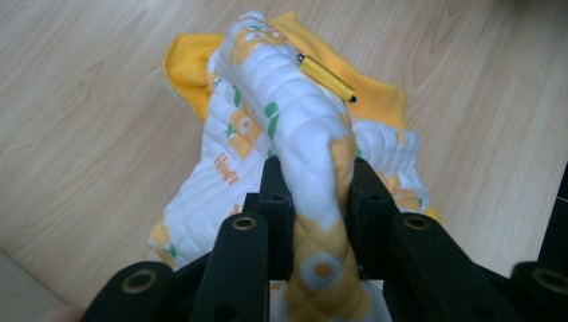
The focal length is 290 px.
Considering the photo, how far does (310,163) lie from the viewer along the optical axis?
7.7 centimetres

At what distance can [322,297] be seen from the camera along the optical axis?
71 millimetres

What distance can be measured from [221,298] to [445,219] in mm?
222

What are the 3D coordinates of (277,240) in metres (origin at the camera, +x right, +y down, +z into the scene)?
(-0.002, 0.021, 0.075)

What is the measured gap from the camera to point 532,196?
22.7 cm

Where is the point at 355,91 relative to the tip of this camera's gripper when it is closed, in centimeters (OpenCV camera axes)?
(2.2, -3.8, 1.4)

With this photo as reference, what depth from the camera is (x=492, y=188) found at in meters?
0.23

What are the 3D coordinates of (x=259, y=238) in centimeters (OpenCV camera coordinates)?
(-0.6, 1.7, 6.5)

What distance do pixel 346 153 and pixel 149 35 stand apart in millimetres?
283

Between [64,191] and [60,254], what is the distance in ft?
0.17

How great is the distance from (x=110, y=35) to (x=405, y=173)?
307 millimetres

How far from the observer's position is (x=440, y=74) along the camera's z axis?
0.26m

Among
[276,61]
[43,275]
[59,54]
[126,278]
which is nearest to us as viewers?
[126,278]

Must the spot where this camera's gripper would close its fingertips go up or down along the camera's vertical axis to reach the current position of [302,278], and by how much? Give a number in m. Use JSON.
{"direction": "down", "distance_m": 0.022}

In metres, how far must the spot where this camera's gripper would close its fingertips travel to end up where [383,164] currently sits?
0.04

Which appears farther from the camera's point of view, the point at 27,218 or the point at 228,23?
the point at 228,23

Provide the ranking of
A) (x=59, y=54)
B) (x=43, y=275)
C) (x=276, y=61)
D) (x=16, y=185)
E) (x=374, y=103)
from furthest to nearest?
(x=59, y=54) > (x=16, y=185) > (x=43, y=275) > (x=374, y=103) > (x=276, y=61)

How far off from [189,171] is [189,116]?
0.05 metres

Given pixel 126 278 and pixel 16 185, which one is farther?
pixel 16 185

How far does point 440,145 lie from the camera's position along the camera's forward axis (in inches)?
9.52

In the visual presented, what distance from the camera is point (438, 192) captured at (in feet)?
0.76

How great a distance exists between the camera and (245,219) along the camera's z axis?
0.234 ft

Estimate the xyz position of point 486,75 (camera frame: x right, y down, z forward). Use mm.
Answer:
(182, -76, 258)

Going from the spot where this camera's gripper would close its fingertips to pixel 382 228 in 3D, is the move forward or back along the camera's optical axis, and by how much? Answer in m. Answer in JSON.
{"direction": "back", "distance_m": 0.037}

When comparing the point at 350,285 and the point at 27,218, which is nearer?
the point at 350,285

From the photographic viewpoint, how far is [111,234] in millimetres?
231

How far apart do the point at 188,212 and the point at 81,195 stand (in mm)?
183
